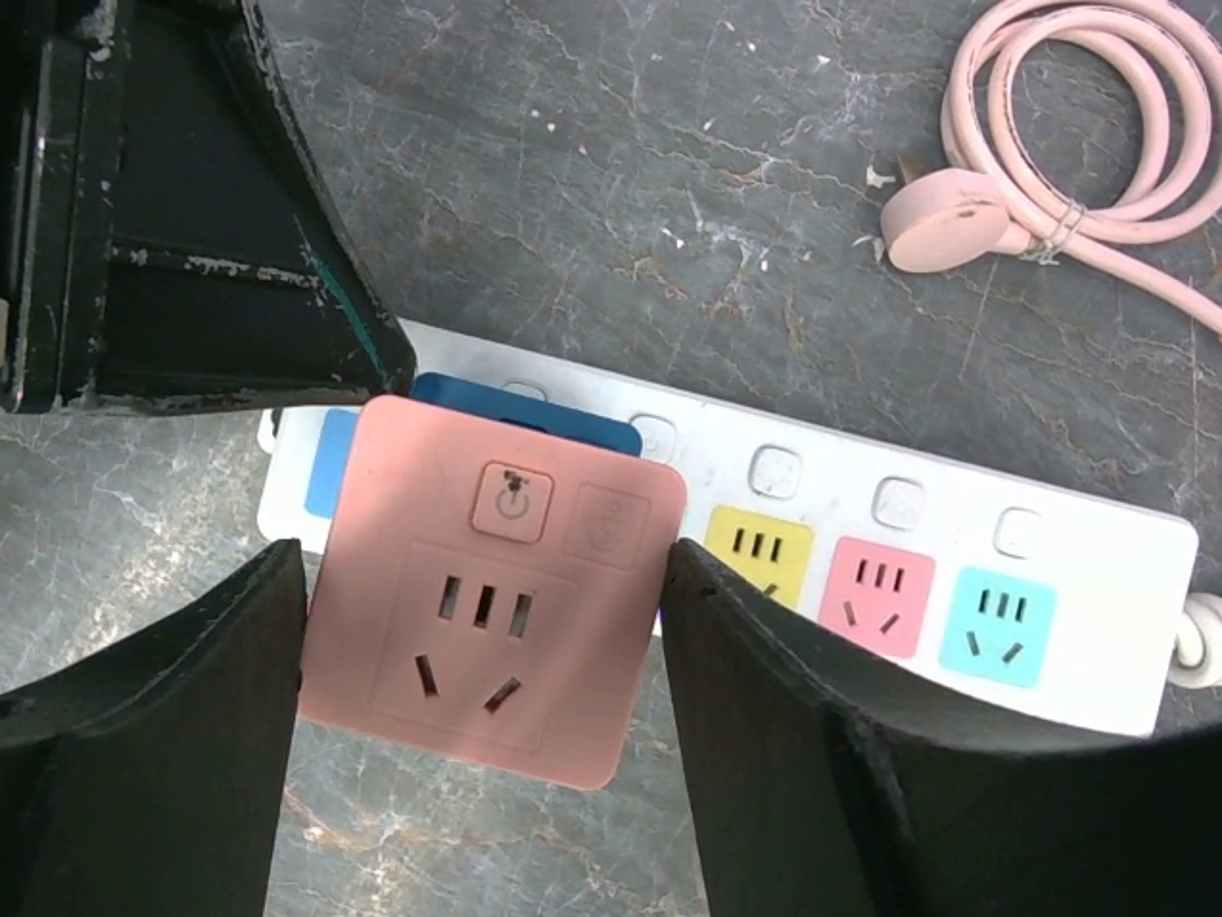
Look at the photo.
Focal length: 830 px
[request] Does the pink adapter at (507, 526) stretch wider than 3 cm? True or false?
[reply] true
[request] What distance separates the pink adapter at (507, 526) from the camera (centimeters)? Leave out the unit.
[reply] 14.1
